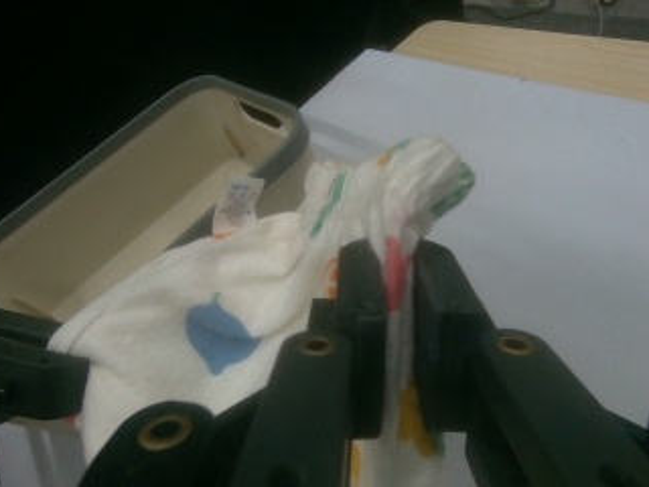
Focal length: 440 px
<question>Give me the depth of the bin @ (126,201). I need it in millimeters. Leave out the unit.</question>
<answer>425</answer>
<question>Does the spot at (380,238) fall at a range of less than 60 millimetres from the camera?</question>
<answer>No</answer>
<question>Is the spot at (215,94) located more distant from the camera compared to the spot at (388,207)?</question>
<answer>Yes</answer>
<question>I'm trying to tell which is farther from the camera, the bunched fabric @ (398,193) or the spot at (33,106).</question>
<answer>spot at (33,106)</answer>
